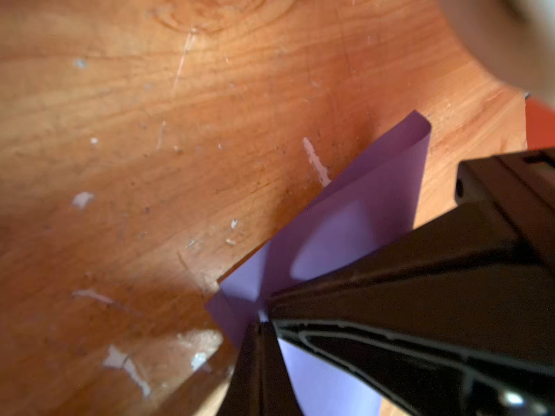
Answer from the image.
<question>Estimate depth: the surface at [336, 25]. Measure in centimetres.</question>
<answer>approx. 11.3cm</answer>
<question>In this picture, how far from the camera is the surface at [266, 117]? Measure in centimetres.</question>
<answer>approx. 9.3cm</answer>
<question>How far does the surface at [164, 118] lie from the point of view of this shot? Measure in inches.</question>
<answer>approx. 2.8in</answer>
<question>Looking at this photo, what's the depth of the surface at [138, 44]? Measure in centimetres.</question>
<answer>approx. 6.5cm</answer>
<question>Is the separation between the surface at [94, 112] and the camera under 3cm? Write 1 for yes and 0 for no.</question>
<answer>0</answer>
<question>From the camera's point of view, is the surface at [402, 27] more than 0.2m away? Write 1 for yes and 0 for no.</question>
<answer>0</answer>
